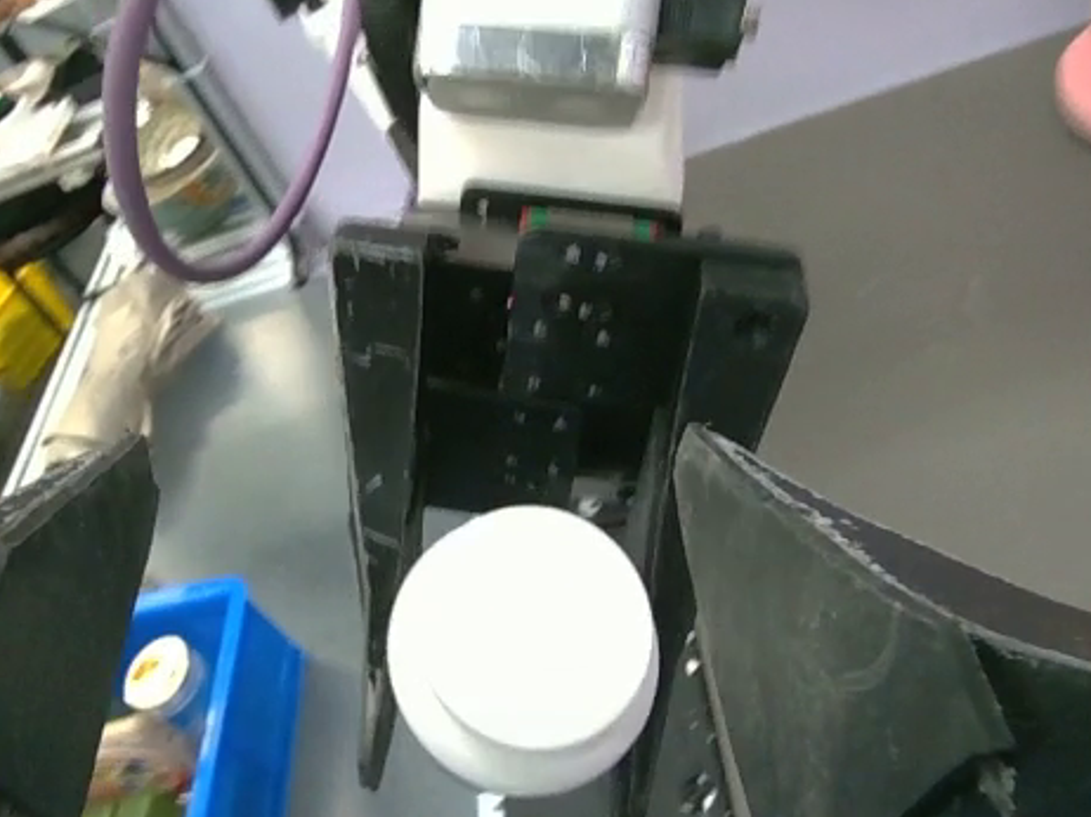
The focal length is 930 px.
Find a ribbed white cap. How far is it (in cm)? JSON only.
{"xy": [525, 650], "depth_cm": 14.9}
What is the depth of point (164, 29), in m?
0.758
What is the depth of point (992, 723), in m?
0.068
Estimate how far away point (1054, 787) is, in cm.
6.1
